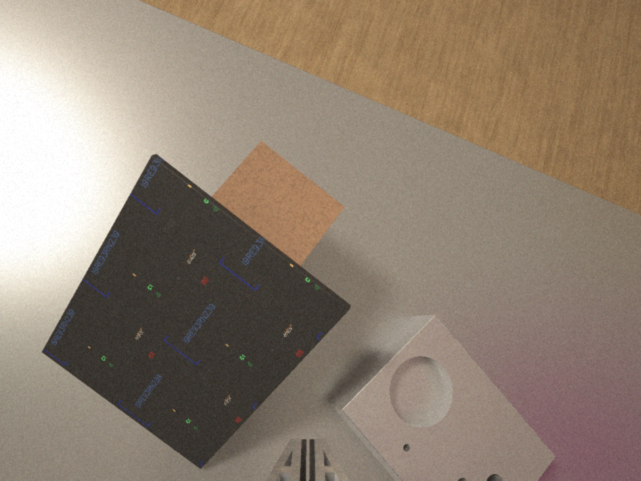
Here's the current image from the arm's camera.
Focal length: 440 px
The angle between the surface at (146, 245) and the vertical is 51°.
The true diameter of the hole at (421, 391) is 0.043 meters.
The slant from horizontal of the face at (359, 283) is 0°.
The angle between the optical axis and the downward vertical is 17°.
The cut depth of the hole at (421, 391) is 0.012 meters.
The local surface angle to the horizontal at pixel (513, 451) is 0°.
